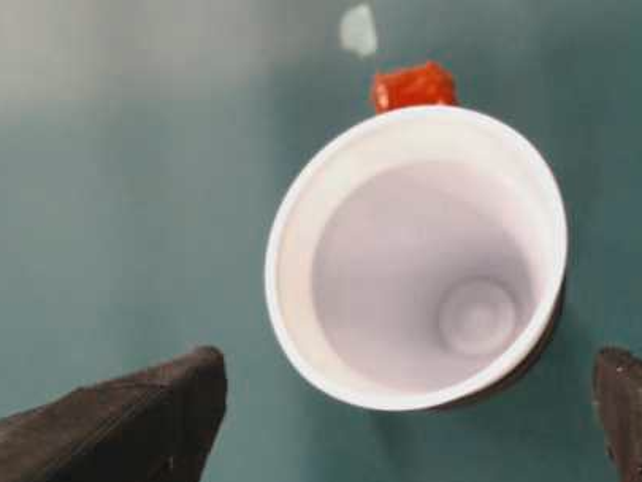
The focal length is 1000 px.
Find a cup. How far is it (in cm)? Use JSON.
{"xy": [416, 257], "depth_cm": 29.9}
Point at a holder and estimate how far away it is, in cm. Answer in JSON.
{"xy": [412, 87], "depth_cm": 26.8}
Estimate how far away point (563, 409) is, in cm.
32.6
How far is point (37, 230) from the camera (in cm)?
33.3
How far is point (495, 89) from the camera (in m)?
0.33
